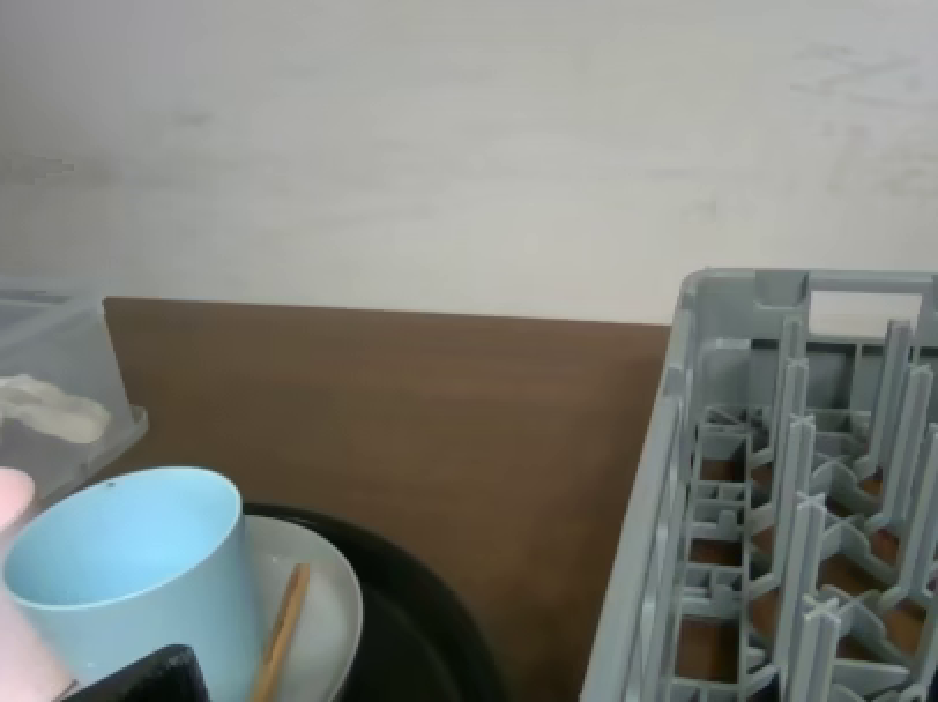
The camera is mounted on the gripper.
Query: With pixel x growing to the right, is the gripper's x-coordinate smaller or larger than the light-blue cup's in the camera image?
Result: Larger
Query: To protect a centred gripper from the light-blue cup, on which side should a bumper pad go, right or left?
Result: Left
